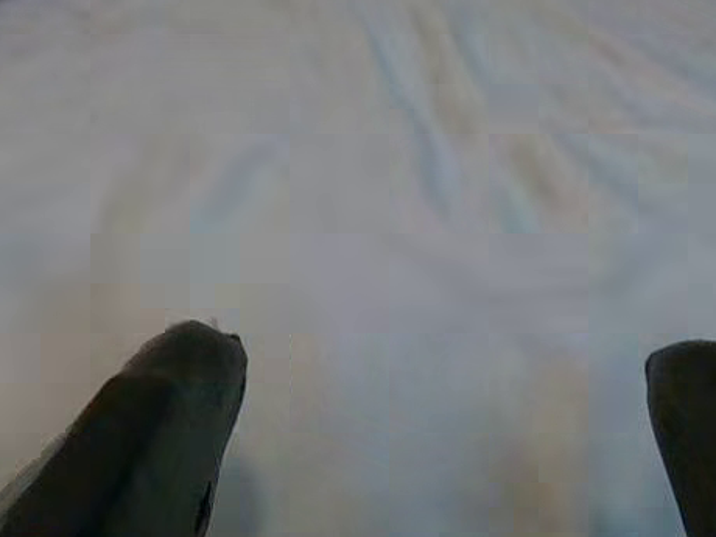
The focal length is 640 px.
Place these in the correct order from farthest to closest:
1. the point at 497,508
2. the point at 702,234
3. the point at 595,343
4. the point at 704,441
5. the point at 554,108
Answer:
the point at 554,108 > the point at 702,234 > the point at 595,343 > the point at 497,508 > the point at 704,441

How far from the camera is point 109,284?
0.159 metres

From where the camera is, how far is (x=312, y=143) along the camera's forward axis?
219mm

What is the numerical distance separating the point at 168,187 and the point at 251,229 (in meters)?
0.033

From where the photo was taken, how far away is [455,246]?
0.577 feet

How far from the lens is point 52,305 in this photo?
0.153 meters

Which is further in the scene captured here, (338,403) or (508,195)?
(508,195)

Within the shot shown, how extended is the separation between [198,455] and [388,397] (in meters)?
0.063

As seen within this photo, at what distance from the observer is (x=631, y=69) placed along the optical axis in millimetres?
288

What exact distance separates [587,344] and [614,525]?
0.140 ft

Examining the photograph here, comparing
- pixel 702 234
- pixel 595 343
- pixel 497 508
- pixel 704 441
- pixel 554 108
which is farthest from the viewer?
pixel 554 108

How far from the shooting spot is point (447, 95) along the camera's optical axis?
0.255 metres

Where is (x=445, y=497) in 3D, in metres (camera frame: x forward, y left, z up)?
(0.121, -0.017, -0.045)

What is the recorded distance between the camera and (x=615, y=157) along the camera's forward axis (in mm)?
215

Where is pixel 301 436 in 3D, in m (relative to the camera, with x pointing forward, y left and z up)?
(0.128, 0.011, -0.035)

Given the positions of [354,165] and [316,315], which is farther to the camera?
[354,165]

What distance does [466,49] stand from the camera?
302mm

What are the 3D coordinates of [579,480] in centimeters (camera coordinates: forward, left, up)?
(12.4, -4.5, -4.3)

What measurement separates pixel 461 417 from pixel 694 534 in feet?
0.187

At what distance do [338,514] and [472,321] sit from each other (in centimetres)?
5.8

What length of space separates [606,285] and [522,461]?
0.197 feet

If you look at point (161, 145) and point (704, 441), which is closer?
point (704, 441)

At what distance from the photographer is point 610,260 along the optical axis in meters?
0.171
